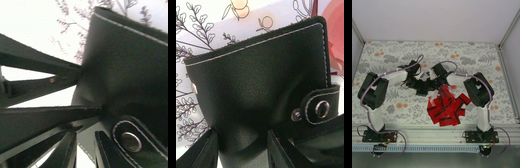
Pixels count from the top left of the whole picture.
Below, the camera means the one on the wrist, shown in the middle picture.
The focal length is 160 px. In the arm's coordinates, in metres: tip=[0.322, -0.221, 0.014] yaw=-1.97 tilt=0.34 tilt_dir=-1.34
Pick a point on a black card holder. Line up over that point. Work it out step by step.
Black card holder: at (256, 75)
Where the gripper would land: (243, 137)
Error right in the image: about 0.005 m
Error up in the image: about 0.040 m
Image right, in the arm's axes = (cos(yaw), sin(yaw)) = (cos(-1.97), sin(-1.97)) = (-0.389, -0.921)
Image up, in the arm's axes = (-sin(yaw), cos(yaw)) = (0.921, -0.389)
Move = error right * image right + error up * image up = 0.005 * (-0.389, -0.921) + 0.040 * (0.921, -0.389) = (0.035, -0.020) m
Target = tip + move = (0.322, -0.221) + (0.035, -0.020) = (0.357, -0.241) m
Length of the move = sqrt(0.035^2 + (-0.020)^2) = 0.040 m
Already lined up (within 0.02 m)? 0.040 >= 0.02, so no
